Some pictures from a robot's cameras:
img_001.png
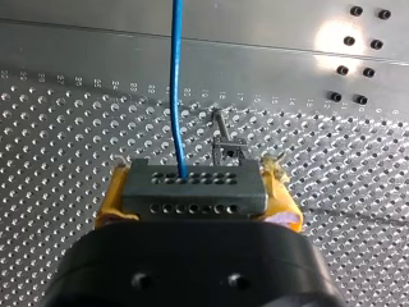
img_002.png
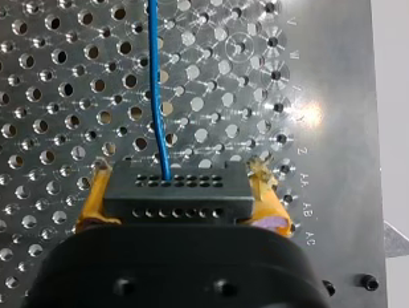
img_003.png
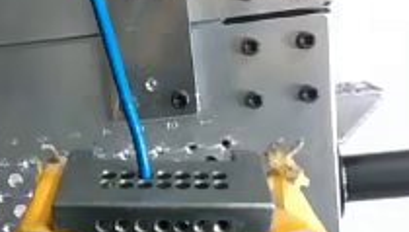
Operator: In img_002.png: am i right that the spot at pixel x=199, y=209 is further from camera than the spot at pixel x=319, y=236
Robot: no
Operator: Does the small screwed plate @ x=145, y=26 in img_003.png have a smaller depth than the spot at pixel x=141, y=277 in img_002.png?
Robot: no
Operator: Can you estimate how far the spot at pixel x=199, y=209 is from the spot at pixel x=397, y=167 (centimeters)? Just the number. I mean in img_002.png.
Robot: 24.1
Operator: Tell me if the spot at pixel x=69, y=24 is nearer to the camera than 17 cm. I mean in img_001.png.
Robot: no
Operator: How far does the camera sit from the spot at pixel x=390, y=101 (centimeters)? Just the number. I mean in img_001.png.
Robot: 46.5
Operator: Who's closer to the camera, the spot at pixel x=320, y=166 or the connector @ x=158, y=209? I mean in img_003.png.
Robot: connector @ x=158, y=209
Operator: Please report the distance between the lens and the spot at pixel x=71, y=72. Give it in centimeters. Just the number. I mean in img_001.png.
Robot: 44.5
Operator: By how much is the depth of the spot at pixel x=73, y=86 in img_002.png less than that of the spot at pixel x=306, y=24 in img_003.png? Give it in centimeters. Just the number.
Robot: 9.6
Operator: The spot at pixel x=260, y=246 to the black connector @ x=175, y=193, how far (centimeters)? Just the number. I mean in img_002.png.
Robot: 3.4
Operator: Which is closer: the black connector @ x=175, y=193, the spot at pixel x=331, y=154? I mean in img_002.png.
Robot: black connector @ x=175, y=193
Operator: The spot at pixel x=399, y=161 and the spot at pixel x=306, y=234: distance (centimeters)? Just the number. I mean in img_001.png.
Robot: 15.1
